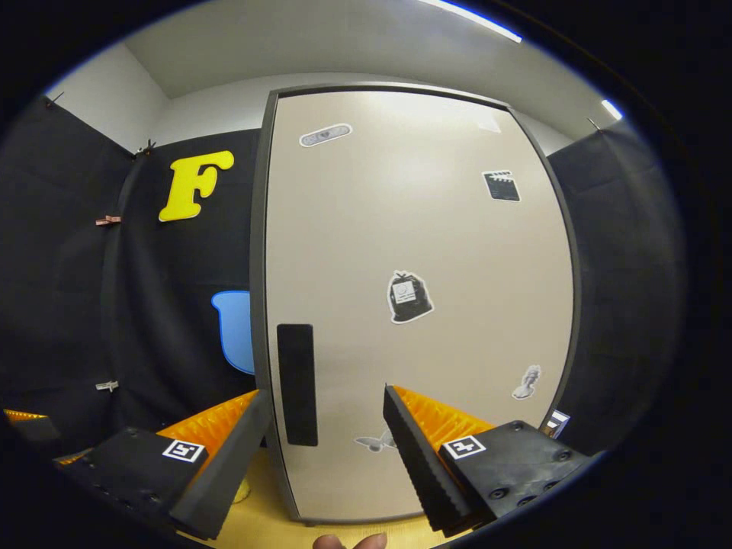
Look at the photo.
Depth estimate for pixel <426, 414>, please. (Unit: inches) 4.1
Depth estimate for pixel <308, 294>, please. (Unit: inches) 8.8
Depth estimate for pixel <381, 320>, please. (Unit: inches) 8.6
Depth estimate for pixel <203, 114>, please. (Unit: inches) 26.7
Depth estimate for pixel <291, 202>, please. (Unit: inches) 9.1
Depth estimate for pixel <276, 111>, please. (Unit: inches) 9.8
